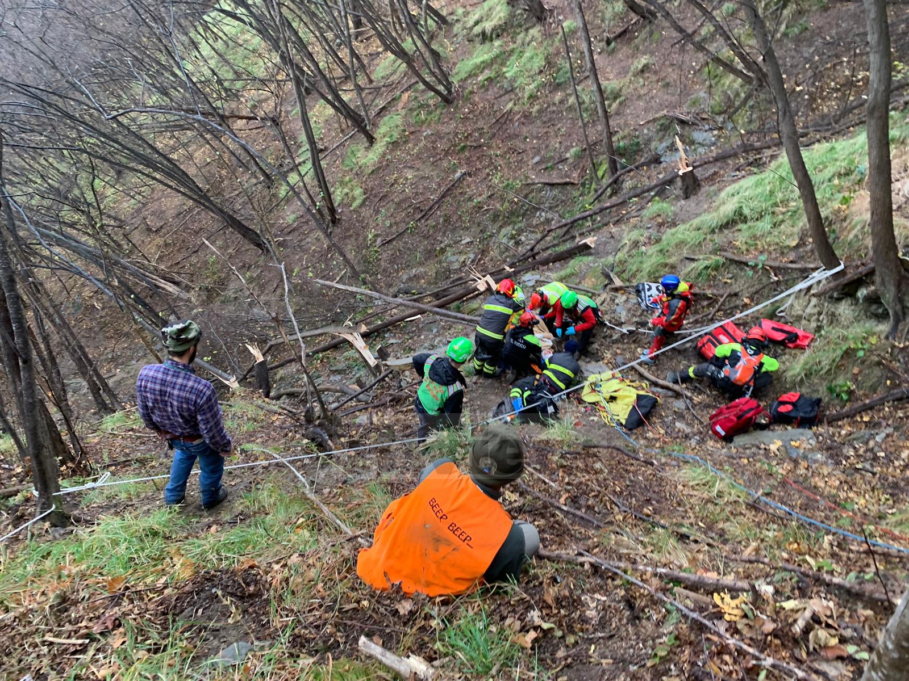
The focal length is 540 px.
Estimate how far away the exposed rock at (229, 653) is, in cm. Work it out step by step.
Endpoints: (212, 662), (250, 642)
Physical span ≈ 21.7 cm
Span in pixels = √((250 − 212)² + (662 − 642)²) = 43 px
Depth = focal length × physical span / span in pixels = 540 × 21.7 / 43 = 272.5 cm
